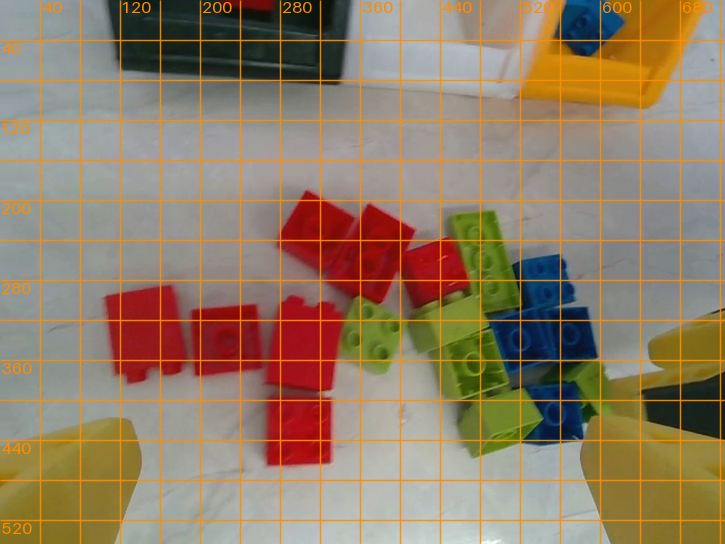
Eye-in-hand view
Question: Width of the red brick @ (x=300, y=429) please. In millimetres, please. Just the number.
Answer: 31

